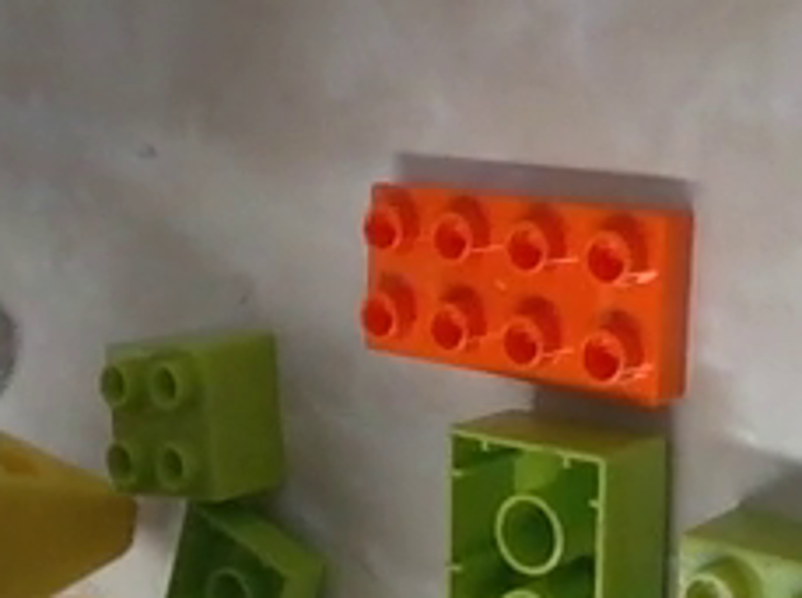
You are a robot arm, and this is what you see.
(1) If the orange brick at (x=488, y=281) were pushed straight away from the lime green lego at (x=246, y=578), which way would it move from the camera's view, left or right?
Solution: right
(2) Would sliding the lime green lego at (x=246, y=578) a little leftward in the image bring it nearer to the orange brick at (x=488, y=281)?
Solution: no
